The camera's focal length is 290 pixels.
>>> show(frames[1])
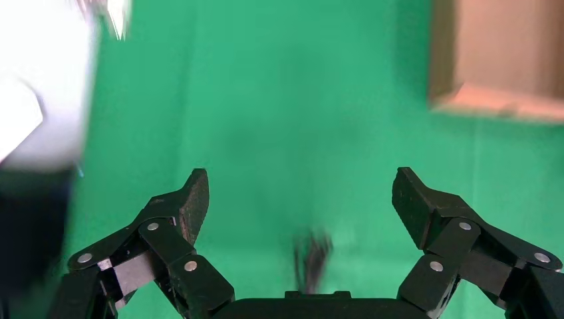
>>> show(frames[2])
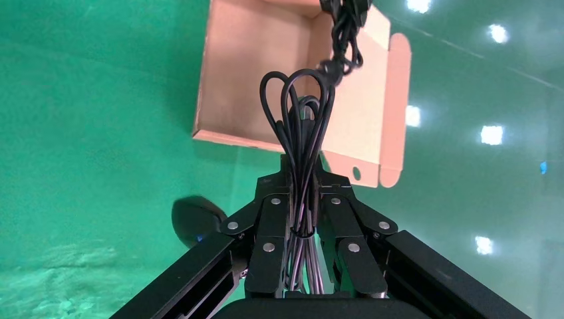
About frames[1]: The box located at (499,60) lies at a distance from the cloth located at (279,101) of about 26 centimeters.
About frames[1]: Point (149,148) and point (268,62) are 14 centimeters apart.
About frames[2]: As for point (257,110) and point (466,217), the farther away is point (466,217).
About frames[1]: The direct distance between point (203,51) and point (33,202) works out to 21 centimeters.
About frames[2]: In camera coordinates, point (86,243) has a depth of 34 centimeters.
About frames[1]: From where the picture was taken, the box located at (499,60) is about 33 centimeters away.
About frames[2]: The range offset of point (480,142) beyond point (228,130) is 24 centimeters.
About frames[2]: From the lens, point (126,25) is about 36 centimeters away.
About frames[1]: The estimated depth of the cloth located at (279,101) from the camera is 30 centimeters.
